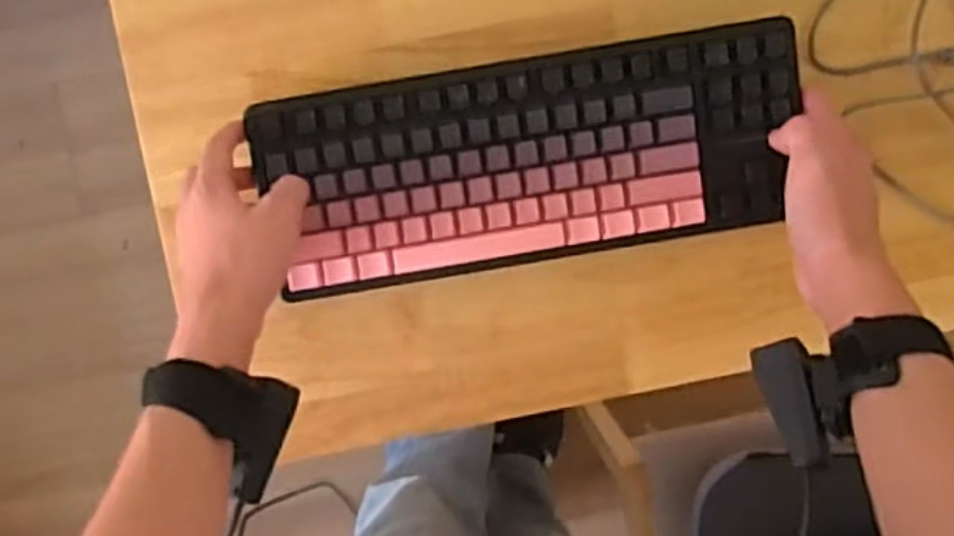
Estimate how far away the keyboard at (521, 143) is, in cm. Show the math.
Endpoints: (254, 185), (802, 94)
Actual size ~ 36.6 cm
Apparent size = sqrt((802 - 254)**2 + (185 - 94)**2) = 556 px
Focal length ~ 890 px
Distance from the camera = focal length * actual size / apparent size = 890 * 36.6 / 556 = 58.6 cm
